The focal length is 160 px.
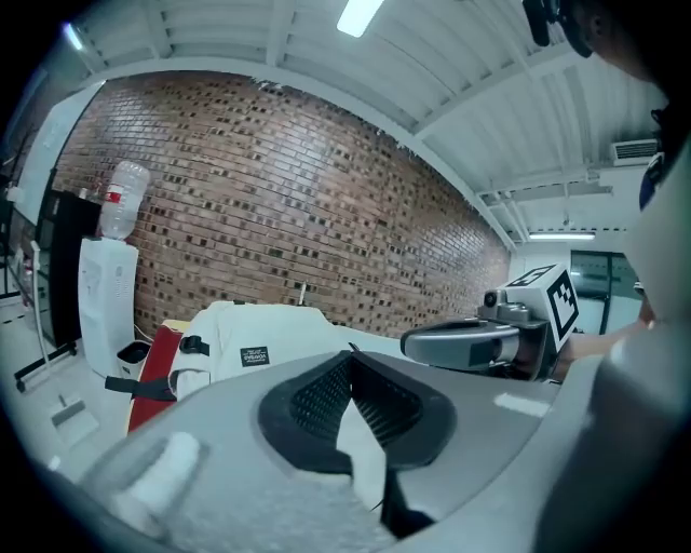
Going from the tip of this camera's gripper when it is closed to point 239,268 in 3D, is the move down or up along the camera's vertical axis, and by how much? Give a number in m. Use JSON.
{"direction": "up", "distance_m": 0.075}

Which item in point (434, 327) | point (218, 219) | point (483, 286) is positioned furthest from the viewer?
point (483, 286)

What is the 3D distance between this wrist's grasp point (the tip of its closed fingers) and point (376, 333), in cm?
138.1

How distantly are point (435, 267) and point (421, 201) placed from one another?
698mm

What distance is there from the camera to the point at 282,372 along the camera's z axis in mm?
76

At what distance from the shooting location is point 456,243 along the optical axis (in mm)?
1749

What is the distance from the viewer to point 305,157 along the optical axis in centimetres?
100.8

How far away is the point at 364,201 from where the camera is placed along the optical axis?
48.20 inches

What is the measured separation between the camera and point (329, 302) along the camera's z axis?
1.19m

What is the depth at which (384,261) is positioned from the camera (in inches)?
52.95

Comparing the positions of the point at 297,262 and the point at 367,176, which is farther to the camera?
the point at 367,176

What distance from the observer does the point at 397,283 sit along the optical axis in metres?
1.42

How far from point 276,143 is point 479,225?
2.69m

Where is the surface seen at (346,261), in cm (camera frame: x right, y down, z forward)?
(-1.6, -7.4, 120.6)

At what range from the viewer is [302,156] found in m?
1.00

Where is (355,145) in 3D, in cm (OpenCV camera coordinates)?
(6.2, -104.6, 114.9)

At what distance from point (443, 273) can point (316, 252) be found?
55.34 inches

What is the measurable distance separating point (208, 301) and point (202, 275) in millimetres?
172

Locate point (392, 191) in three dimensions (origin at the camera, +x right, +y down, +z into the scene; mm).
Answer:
(387, -703, 1321)

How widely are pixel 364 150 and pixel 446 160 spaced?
1386 millimetres

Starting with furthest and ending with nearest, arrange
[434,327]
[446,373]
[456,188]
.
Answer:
[456,188], [434,327], [446,373]

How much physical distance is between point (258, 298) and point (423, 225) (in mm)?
1568

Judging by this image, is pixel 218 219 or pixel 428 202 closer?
pixel 218 219

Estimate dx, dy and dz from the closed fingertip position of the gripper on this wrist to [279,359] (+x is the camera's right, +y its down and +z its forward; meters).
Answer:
(-0.119, 0.087, 0.122)

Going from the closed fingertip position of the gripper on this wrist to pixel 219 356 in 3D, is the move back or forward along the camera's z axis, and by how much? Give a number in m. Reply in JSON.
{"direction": "forward", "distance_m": 0.080}

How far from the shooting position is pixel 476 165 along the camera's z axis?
5.228ft

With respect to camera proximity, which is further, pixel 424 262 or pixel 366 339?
pixel 424 262
